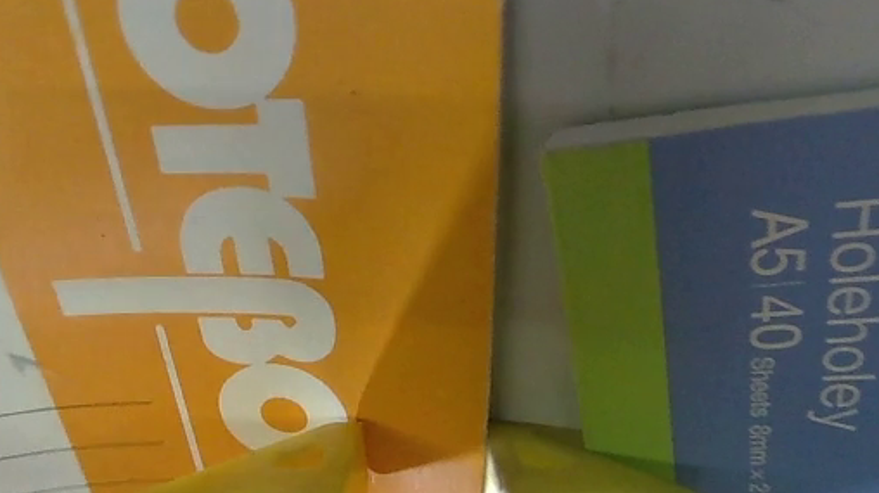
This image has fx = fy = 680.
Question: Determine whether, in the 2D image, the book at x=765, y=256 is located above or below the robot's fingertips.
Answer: Above

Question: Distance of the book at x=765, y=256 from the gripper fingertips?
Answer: About 5.3 cm

